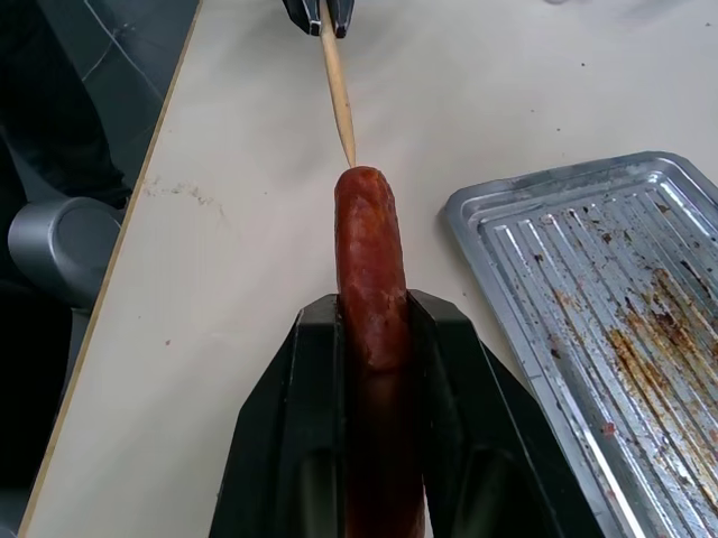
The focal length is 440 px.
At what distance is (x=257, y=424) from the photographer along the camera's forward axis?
63 mm

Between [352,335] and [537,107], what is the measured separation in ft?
0.85

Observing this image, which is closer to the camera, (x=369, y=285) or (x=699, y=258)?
(x=369, y=285)

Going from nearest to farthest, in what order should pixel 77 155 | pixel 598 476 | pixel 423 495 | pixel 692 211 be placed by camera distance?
pixel 423 495 → pixel 598 476 → pixel 692 211 → pixel 77 155

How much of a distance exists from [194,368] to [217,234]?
2.76 inches

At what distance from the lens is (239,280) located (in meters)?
0.21

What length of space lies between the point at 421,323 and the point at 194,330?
14.8cm

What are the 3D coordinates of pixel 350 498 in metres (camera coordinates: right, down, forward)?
(-0.001, 0.040, 0.076)

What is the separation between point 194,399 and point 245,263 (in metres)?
0.07

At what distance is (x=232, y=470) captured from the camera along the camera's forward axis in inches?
2.30

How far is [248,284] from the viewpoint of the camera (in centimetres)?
21.3

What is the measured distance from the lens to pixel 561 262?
0.700ft

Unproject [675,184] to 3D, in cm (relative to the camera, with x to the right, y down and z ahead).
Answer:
(17.0, -4.4, 23.1)

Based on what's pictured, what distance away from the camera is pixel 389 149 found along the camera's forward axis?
0.26 meters

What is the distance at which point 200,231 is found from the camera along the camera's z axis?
227mm

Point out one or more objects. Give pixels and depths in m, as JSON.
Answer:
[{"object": "reddish-brown sausage", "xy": [367, 258], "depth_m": 0.093}]

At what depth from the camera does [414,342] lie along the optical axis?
0.08m

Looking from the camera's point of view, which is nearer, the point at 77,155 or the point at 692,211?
the point at 692,211
